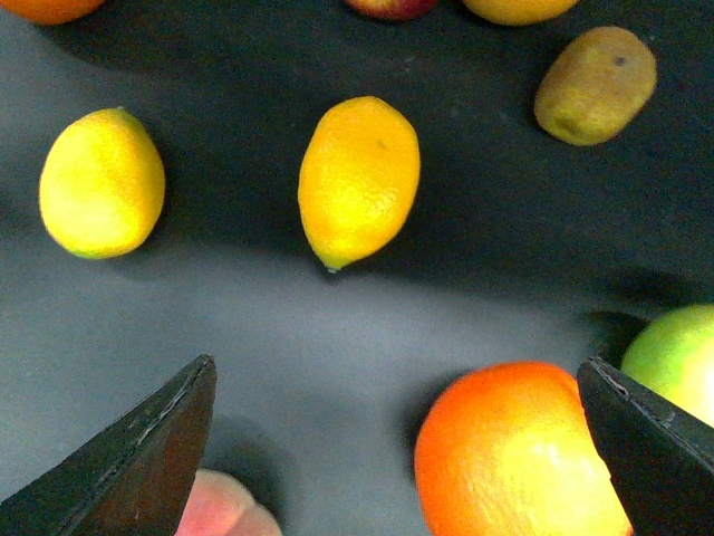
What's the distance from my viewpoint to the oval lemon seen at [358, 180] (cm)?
20.5 cm
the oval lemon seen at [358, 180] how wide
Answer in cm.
5.7 cm
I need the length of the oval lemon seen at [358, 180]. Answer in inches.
3.4 in
